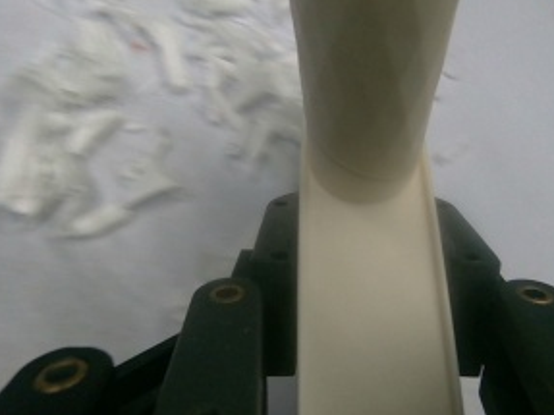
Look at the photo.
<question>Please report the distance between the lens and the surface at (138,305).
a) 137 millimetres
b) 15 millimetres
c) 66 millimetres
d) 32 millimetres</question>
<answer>a) 137 millimetres</answer>
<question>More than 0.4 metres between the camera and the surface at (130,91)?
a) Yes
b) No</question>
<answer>b) No</answer>
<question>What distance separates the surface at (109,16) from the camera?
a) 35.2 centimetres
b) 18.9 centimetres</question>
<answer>b) 18.9 centimetres</answer>
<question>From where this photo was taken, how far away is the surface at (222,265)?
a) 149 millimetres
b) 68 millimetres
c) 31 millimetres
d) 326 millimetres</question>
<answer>a) 149 millimetres</answer>
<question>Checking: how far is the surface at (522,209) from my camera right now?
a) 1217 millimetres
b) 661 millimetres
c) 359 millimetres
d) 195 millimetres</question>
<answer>d) 195 millimetres</answer>
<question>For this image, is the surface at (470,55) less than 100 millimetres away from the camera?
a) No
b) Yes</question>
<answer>a) No</answer>
